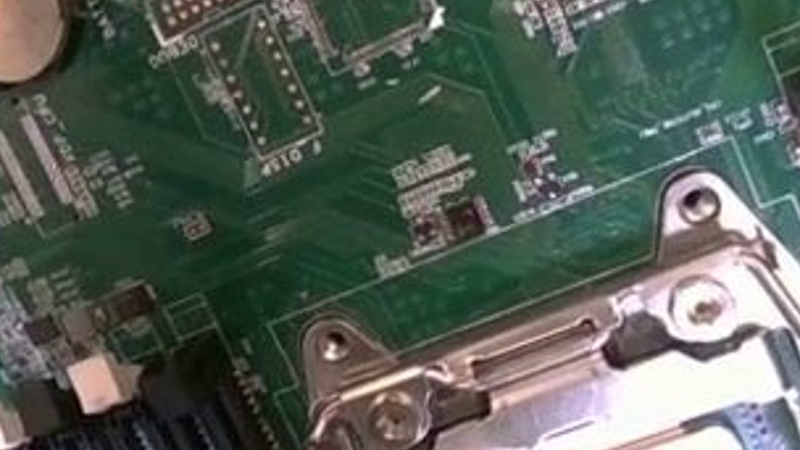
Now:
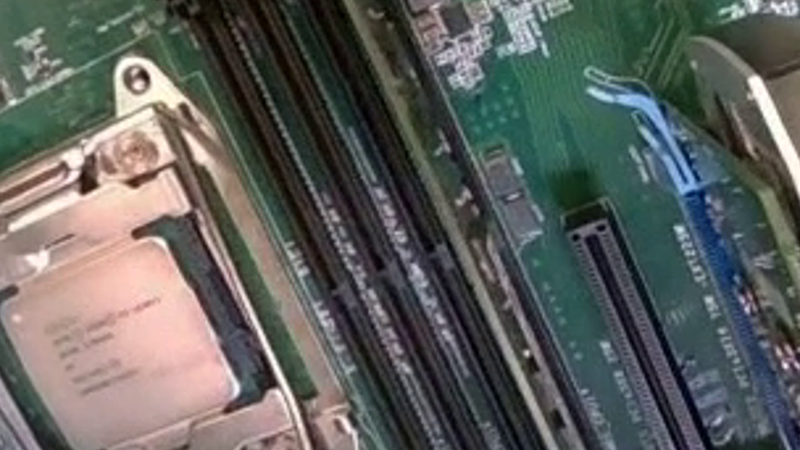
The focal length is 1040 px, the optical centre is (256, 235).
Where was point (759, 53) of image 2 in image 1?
out of view
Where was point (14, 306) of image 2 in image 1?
out of view
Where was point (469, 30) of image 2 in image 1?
out of view
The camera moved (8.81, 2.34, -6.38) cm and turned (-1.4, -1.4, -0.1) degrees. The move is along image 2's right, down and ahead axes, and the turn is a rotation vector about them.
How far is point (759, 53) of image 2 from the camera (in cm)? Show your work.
Match in image 1: out of view, so can't triangulate
Depth by eye ~ 12.4 cm
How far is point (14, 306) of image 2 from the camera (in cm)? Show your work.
Match in image 1: out of view, so can't triangulate
Depth by eye ~ 21.7 cm
